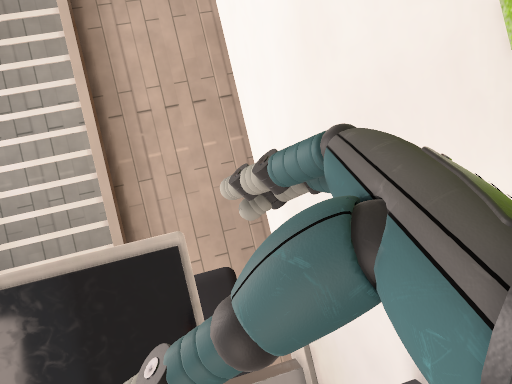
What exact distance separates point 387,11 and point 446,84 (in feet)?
0.239

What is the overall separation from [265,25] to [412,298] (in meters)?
0.519

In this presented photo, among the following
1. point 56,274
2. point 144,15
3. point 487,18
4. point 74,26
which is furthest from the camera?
point 144,15

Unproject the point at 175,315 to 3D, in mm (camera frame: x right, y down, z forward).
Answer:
(-145, 223, 707)

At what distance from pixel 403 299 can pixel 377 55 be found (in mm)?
256

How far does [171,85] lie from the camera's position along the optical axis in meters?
2.559

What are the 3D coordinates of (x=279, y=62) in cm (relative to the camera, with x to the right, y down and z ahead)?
(3.0, -16.6, 50.2)

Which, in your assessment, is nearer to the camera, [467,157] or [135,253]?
[467,157]

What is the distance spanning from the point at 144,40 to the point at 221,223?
50.77 inches

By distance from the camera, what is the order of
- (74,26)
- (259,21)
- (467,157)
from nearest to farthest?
(467,157) → (259,21) → (74,26)

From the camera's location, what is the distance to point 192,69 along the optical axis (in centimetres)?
258.9

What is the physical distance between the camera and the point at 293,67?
45.7 cm

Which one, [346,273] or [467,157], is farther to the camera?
[467,157]

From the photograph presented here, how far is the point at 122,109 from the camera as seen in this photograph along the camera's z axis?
8.189 feet

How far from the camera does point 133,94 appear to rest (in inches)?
98.95

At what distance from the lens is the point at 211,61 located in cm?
261.4

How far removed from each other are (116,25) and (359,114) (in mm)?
2601

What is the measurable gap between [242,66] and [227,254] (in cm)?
196.7

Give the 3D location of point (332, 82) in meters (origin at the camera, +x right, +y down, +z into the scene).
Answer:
(0.071, -0.102, 0.365)

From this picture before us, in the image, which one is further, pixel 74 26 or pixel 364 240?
pixel 74 26

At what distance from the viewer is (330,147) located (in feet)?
0.360

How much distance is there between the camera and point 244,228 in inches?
102.08

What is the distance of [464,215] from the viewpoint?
0.065m
